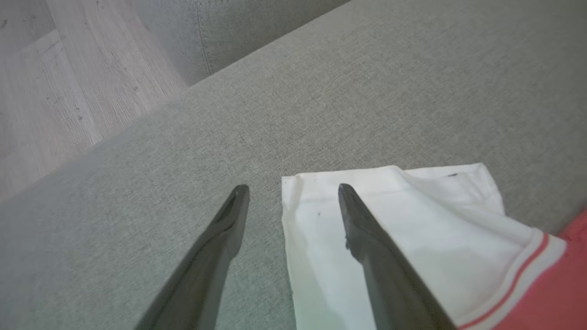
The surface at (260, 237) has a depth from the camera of 13 cm.
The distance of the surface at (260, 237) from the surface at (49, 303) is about 14 cm.
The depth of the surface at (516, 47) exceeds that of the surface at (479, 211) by 3 cm.
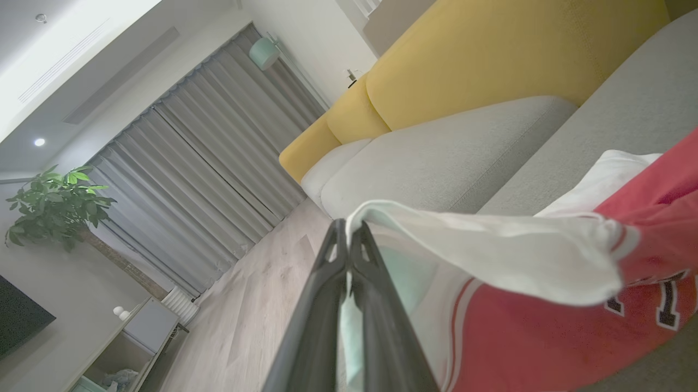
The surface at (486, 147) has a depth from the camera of 59 cm.
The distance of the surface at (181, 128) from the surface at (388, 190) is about 323 cm.
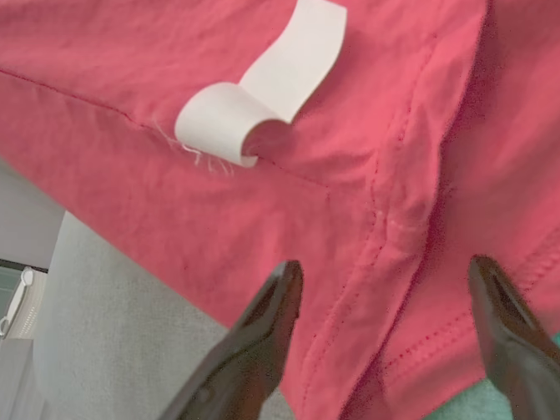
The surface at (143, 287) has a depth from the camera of 27 cm.
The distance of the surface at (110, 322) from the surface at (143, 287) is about 6 cm.
